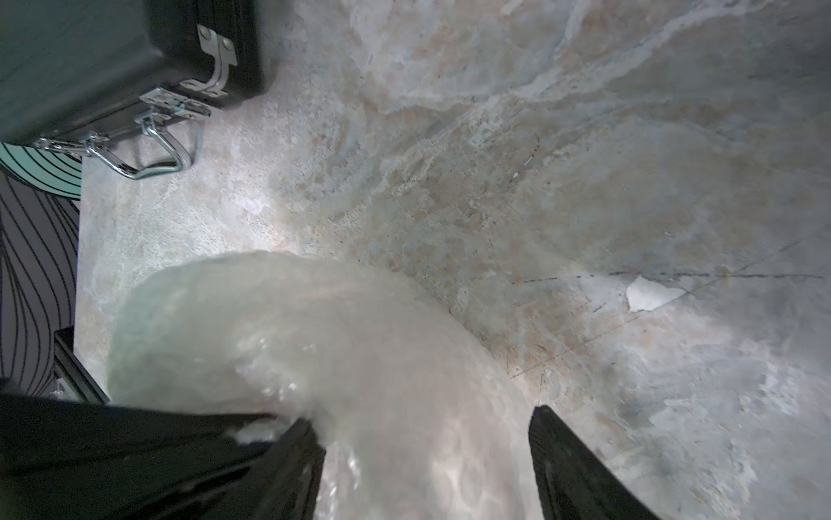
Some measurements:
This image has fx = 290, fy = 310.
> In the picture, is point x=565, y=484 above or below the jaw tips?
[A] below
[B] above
A
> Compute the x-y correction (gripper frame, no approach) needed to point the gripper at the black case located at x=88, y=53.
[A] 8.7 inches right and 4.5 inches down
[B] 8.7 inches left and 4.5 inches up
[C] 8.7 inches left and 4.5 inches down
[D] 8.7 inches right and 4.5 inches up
B
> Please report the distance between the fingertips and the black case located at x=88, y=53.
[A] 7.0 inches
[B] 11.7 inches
B
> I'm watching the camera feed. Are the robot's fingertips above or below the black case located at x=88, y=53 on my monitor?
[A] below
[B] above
A
